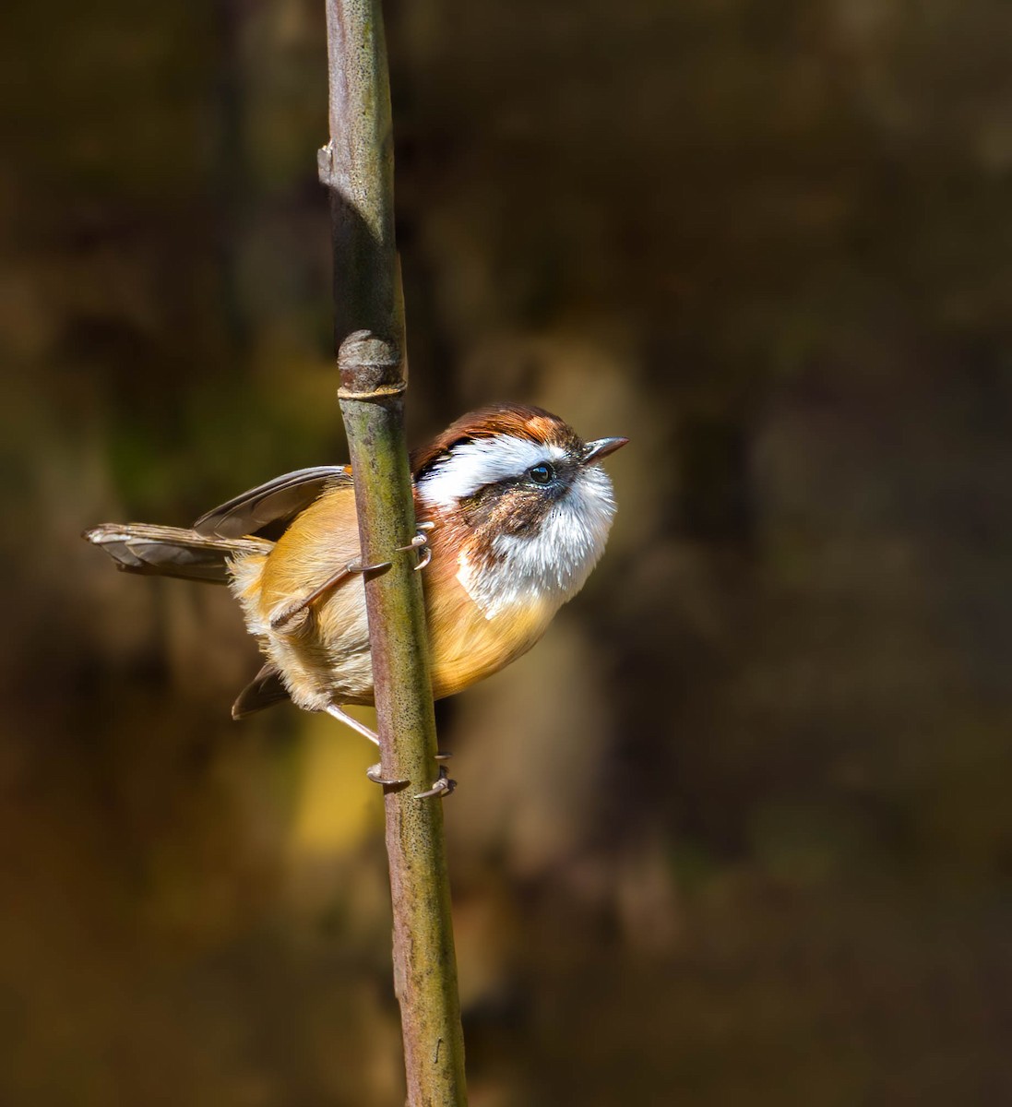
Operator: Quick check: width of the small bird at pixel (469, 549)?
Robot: About 4.5 cm
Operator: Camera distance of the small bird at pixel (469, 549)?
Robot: About 33.1 cm
